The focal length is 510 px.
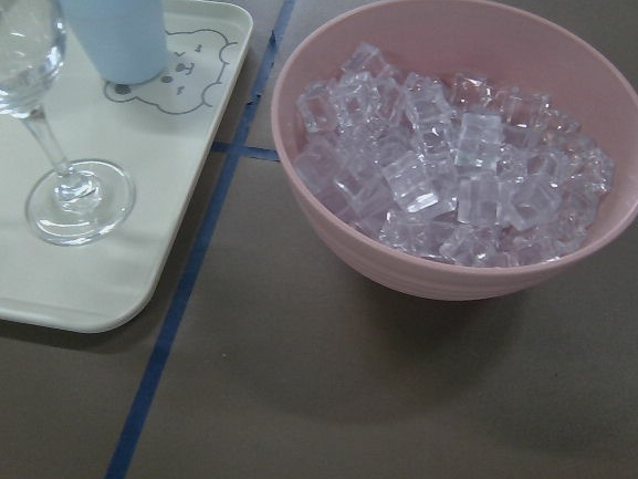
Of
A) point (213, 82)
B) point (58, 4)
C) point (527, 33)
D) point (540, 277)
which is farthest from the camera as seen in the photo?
point (213, 82)

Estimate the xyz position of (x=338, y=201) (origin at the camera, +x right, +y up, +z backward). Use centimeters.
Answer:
(1.1, 2.1, -28.2)

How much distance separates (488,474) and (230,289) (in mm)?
178

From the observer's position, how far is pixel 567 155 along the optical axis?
0.990 feet

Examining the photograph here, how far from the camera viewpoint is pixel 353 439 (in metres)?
0.271

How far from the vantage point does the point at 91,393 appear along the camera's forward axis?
28.3 centimetres

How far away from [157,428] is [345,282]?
0.444ft

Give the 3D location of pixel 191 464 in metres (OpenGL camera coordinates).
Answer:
(-0.066, -0.116, -0.264)

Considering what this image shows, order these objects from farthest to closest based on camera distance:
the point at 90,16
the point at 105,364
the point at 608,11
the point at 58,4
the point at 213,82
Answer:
the point at 608,11, the point at 213,82, the point at 90,16, the point at 105,364, the point at 58,4

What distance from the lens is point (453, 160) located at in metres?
0.292

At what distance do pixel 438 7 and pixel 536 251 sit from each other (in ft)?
0.548

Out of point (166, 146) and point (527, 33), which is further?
point (166, 146)

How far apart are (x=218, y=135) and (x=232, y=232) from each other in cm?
8.9

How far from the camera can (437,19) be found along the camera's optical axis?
328 mm

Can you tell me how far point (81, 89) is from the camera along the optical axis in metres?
0.411

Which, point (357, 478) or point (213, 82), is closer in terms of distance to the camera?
point (357, 478)

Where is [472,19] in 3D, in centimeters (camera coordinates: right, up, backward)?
(9.7, 13.9, -32.5)

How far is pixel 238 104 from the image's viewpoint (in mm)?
406

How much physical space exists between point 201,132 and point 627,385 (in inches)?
12.84

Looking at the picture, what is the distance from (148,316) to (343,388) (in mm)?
123

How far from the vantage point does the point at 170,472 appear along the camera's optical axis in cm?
26.1

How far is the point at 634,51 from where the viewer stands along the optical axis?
44.9 centimetres

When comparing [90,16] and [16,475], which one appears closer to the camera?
[16,475]
